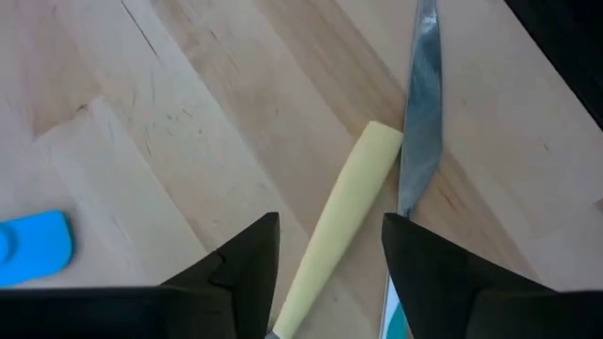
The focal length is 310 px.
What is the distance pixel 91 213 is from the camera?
156 millimetres

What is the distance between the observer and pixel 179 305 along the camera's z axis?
39 millimetres

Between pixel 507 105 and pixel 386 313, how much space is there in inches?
4.51

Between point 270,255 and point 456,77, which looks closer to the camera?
point 270,255

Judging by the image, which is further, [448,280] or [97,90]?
[97,90]

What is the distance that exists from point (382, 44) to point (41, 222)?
0.629 ft

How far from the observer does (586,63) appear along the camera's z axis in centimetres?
14.4

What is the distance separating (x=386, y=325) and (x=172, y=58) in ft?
0.553

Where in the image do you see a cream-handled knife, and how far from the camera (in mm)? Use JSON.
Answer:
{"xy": [341, 221], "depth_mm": 140}

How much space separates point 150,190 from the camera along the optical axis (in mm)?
154

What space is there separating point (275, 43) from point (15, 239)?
0.535 ft

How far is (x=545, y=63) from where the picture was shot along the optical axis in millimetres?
144

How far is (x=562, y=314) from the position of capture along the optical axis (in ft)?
0.133

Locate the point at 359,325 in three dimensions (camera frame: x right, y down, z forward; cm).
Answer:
(2.7, 7.4, 14.8)

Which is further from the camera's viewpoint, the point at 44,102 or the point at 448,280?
the point at 44,102

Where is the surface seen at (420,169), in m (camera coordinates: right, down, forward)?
(0.056, -0.002, 0.145)

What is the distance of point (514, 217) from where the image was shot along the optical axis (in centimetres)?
14.4

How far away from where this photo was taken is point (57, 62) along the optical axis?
0.158m
